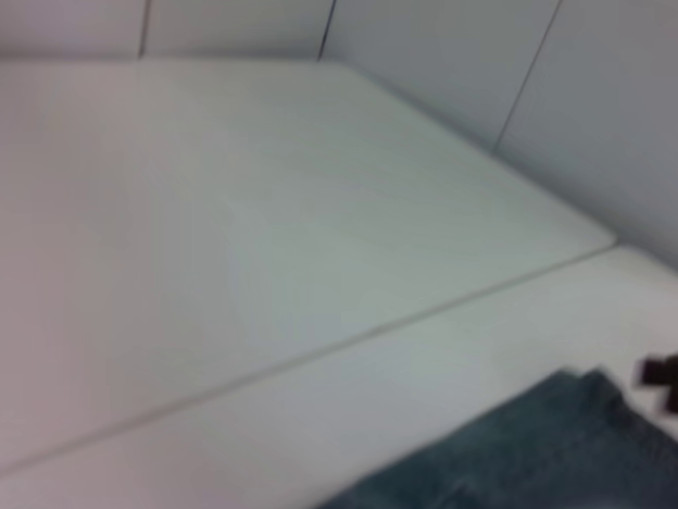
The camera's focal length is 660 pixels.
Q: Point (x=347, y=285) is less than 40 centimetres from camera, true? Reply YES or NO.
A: NO
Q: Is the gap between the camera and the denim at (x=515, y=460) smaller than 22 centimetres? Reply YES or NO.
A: NO
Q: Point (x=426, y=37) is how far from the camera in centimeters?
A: 99.8 centimetres
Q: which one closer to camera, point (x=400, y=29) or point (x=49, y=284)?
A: point (x=49, y=284)
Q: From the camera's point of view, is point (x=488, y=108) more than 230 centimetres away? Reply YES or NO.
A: NO
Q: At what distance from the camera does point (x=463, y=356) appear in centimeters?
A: 53.6 centimetres
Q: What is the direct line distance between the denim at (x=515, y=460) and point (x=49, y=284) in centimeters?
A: 34.4 centimetres
